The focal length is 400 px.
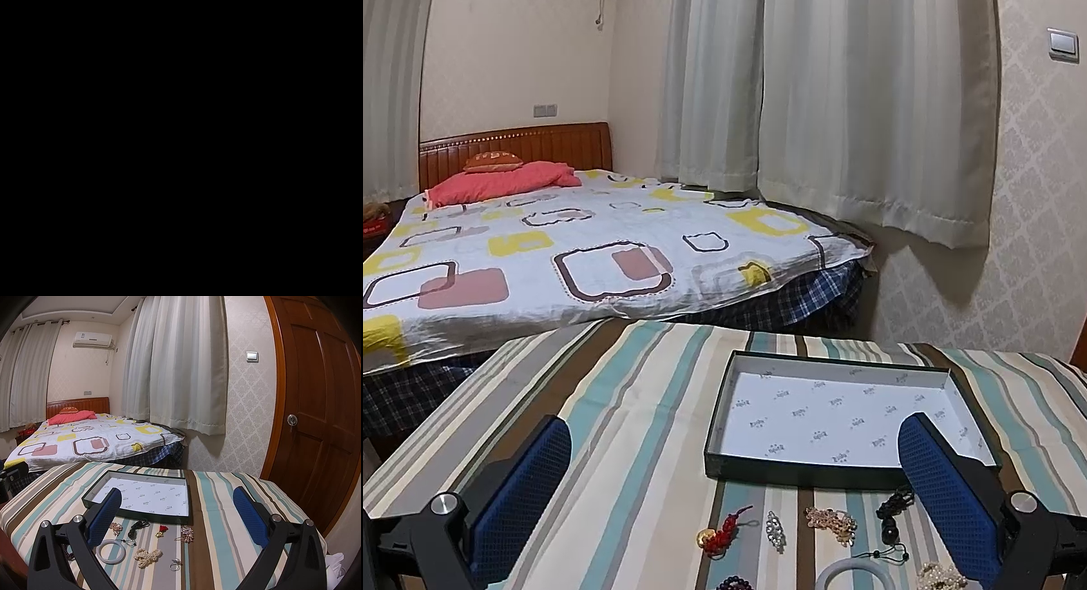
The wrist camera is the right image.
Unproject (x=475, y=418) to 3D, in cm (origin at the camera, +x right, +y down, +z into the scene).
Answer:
(-32.7, 15.8, 42.4)

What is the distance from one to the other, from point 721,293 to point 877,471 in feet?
2.081

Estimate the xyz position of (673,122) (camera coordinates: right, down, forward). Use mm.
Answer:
(-261, -849, 1817)

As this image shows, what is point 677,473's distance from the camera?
384 millimetres

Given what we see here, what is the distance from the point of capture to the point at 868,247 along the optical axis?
119.7 centimetres

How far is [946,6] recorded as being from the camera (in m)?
0.695

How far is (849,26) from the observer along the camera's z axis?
3.094ft

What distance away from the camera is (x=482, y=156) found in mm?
1919

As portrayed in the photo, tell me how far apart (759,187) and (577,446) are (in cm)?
129.0

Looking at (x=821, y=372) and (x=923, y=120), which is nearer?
(x=821, y=372)

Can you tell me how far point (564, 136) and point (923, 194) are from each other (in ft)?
7.891

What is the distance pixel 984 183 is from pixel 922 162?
18.5 cm

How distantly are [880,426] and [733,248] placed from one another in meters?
0.696

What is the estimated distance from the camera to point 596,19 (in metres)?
2.313

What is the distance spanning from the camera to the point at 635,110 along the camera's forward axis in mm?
2405

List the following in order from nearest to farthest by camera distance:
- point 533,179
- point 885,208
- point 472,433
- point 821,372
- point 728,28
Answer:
point 472,433 → point 821,372 → point 885,208 → point 728,28 → point 533,179

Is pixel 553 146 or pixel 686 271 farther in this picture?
pixel 553 146

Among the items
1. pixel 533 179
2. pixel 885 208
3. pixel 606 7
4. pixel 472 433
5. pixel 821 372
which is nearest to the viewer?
pixel 472 433

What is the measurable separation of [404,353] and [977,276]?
1.347m

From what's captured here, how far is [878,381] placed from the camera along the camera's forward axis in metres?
0.540

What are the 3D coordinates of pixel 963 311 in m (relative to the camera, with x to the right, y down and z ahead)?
(0.697, 0.045, 1.011)

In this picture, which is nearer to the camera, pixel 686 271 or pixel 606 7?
pixel 686 271

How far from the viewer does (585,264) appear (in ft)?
2.847
